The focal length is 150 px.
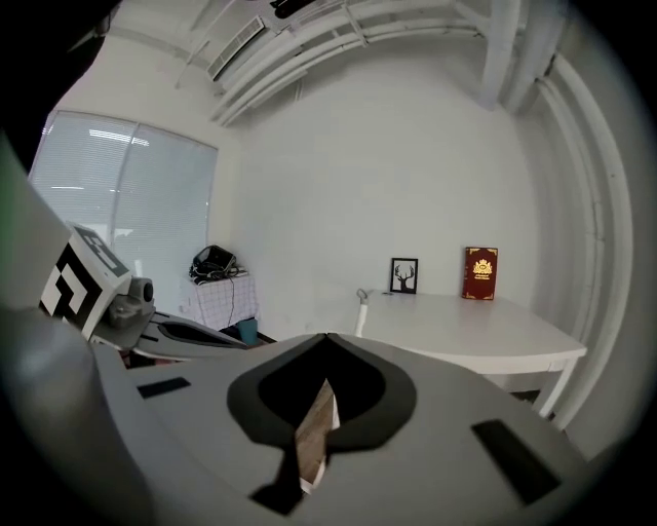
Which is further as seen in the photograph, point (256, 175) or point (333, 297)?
point (256, 175)

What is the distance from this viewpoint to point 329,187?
1.081 meters

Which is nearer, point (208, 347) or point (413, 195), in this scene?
point (208, 347)

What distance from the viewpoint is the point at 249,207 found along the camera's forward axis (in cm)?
156.2

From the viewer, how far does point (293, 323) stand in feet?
4.254

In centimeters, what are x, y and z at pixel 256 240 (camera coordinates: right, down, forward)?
(-76.2, -19.0, 151.2)

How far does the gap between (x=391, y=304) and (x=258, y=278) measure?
1327 mm

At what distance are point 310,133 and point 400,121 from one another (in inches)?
30.20

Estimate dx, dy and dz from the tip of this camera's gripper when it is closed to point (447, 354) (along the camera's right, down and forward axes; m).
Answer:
(0.279, 0.169, 0.170)

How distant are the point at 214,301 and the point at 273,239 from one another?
779mm

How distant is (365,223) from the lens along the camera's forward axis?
3.157ft

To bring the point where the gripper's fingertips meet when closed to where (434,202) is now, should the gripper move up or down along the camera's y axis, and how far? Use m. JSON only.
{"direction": "up", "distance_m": 0.373}

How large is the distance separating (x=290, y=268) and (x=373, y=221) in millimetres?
768

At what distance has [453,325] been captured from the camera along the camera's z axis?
1.347 feet

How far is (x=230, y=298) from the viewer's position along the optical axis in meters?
1.308

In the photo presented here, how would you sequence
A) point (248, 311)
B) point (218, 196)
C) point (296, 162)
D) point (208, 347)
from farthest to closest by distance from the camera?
point (218, 196)
point (248, 311)
point (296, 162)
point (208, 347)

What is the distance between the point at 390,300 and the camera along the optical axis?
0.727 m

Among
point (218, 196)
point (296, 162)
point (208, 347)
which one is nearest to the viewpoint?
point (208, 347)

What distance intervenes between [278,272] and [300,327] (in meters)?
0.515

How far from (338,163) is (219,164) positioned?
168.9 centimetres

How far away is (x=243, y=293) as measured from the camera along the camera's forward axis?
4.717 feet

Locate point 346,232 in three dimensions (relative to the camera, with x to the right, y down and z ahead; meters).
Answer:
(0.111, -0.179, 1.030)

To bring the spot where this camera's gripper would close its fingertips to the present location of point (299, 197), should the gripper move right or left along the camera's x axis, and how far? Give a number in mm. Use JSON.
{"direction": "left", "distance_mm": 245}

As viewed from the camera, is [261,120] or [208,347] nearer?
[208,347]

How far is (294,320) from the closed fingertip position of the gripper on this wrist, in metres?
1.315

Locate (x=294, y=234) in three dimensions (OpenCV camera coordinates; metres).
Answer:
(-0.295, -0.202, 1.253)

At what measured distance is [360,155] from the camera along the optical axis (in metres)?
0.951
